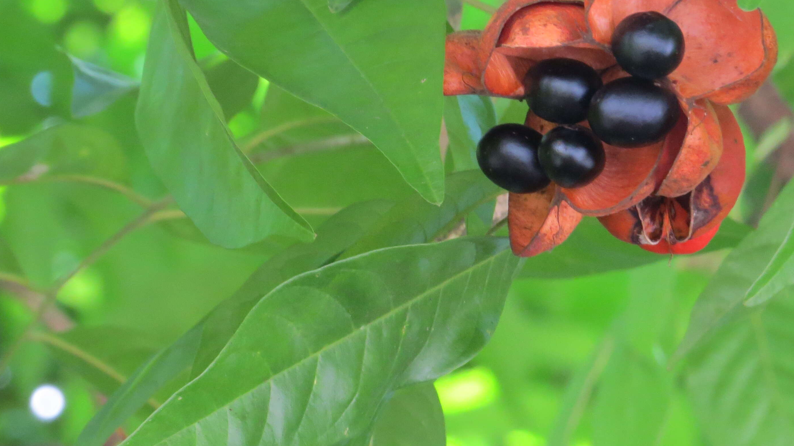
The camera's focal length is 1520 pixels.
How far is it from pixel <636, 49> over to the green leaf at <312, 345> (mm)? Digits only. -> 86
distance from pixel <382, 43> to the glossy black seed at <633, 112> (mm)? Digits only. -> 51
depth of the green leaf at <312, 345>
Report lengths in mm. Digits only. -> 287
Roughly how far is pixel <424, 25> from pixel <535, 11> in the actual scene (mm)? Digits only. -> 29
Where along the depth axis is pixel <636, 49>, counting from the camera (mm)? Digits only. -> 301
